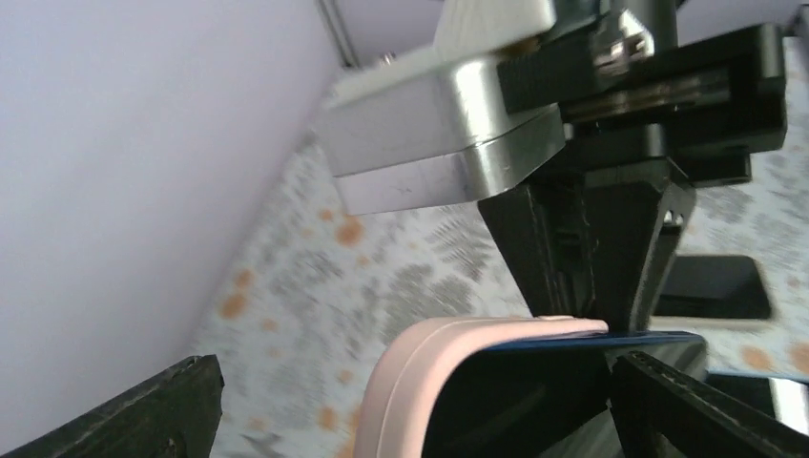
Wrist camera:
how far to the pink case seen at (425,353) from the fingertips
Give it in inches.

1.3

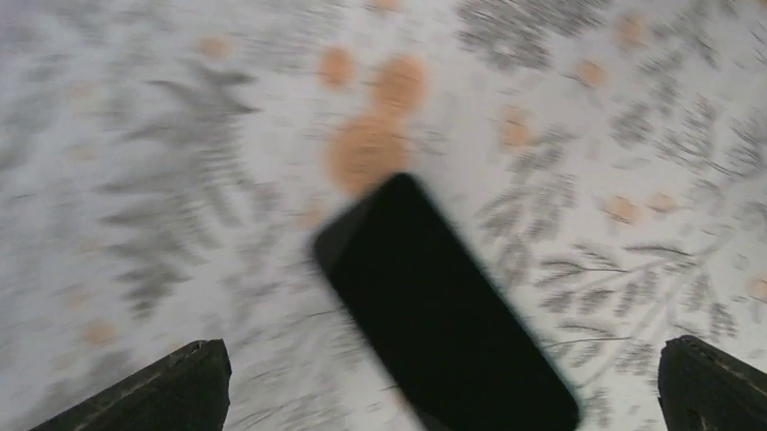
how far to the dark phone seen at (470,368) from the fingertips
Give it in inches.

5.1

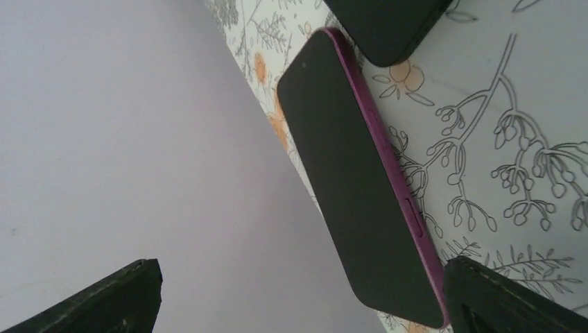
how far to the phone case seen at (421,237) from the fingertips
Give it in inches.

2.4

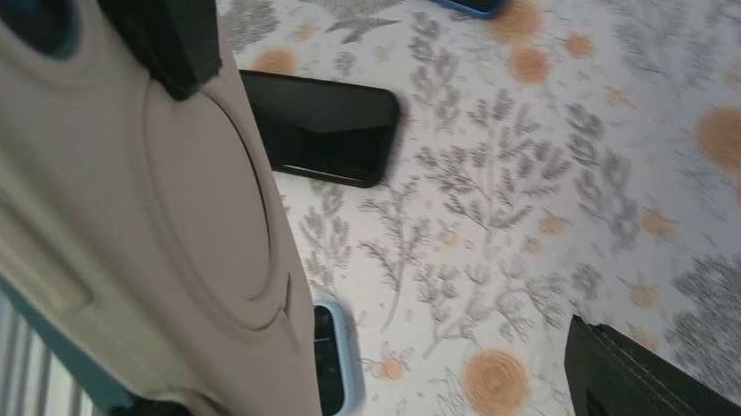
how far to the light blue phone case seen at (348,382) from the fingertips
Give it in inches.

8.1

